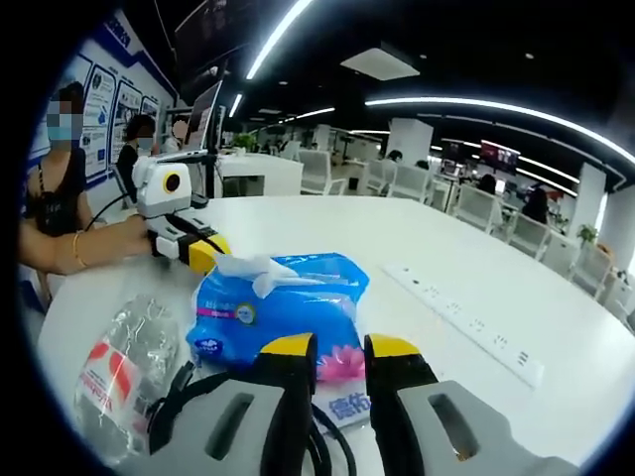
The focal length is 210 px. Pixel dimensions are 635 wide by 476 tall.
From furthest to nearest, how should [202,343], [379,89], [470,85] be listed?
[379,89] → [470,85] → [202,343]

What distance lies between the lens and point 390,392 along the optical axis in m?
0.059

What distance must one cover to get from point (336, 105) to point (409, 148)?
2105 mm

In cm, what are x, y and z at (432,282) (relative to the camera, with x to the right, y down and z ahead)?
(16.1, 6.6, 31.4)

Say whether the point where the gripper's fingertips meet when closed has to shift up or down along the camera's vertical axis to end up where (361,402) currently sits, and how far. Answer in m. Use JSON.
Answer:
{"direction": "down", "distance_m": 0.062}

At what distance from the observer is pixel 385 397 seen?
0.060m

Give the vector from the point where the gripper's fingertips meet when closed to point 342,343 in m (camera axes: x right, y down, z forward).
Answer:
(-0.005, 0.015, 0.005)

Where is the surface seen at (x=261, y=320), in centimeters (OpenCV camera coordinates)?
(-5.0, 5.5, 13.3)

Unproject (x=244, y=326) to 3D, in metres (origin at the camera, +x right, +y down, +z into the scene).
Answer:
(-0.063, 0.061, 0.131)

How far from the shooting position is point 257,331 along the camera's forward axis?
13.1 centimetres

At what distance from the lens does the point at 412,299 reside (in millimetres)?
265

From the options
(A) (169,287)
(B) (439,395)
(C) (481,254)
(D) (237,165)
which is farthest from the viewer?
(D) (237,165)

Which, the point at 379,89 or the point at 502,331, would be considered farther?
the point at 379,89

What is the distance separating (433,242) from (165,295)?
0.555 metres

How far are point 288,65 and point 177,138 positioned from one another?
289.4 cm

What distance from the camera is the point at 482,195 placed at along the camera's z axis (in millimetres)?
1823

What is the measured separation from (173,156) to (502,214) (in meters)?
2.866

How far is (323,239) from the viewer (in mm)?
412

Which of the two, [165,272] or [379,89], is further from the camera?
[379,89]

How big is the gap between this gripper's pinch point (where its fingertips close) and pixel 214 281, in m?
0.108

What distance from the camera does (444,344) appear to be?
0.191m

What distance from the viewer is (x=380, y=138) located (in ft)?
15.526

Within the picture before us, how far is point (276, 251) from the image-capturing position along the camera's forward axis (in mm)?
337

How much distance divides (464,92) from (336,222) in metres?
4.034

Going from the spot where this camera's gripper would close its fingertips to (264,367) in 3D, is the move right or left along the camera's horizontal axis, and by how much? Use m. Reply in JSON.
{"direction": "left", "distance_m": 0.040}

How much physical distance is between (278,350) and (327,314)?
0.055m

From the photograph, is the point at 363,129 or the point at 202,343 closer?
the point at 202,343
